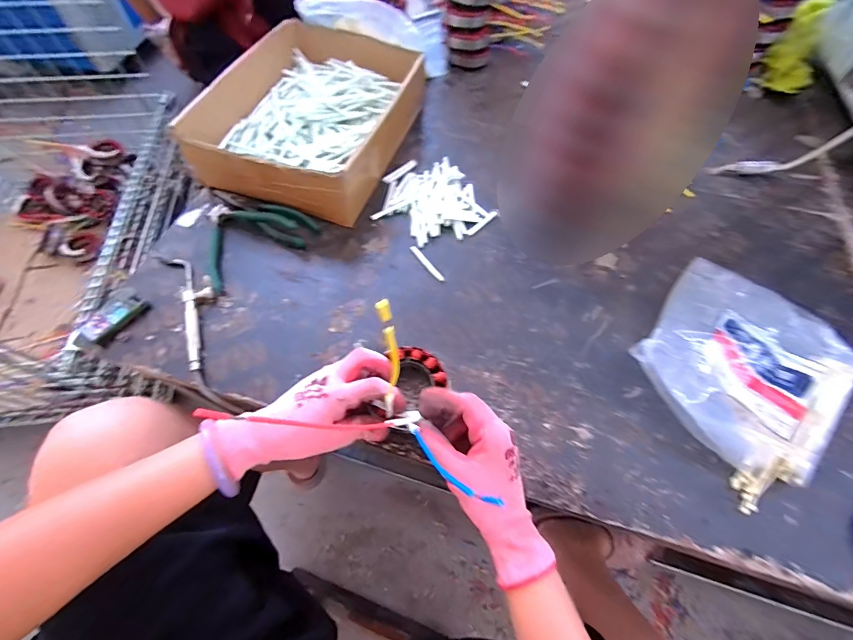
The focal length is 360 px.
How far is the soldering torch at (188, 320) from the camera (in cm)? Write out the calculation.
Edge pixels: (167, 257), (206, 387)
Actual size ~ 15.8 cm
Size in the image = sqrt((206 - 167)**2 + (387 - 257)**2) = 136 px
Depth = focal length * actual size / size in the image = 360 * 15.8 / 136 = 41.8 cm
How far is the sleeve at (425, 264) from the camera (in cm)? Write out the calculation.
Edge pixels: (411, 246), (443, 282)
Actual size ~ 6.4 cm
Size in the image = sqrt((443 - 411)**2 + (282 - 246)**2) = 48 px
Depth = focal length * actual size / size in the image = 360 * 6.4 / 48 = 48.0 cm
